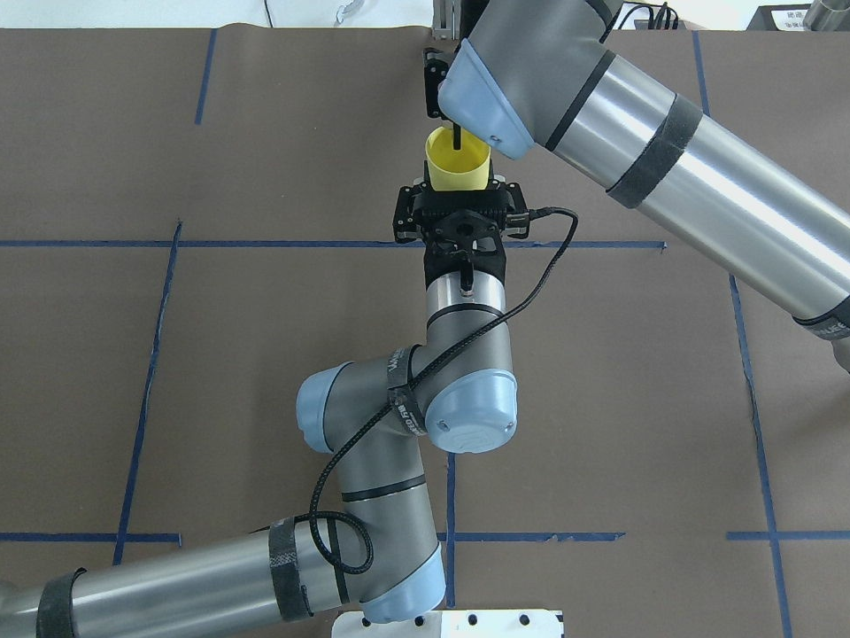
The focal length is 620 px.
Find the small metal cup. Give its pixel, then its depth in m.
(822, 15), 1.077 m
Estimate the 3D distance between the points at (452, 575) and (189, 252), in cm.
57.3
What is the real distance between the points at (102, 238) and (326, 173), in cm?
33.4
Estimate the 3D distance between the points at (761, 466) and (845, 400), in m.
0.153
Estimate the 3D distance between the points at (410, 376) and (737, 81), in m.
0.813
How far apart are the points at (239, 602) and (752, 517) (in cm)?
60.0
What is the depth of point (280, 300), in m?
0.864
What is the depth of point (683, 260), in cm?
89.2
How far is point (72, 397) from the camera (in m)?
0.818
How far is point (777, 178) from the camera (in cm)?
40.0
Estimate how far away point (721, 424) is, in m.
0.811
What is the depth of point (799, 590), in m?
0.738
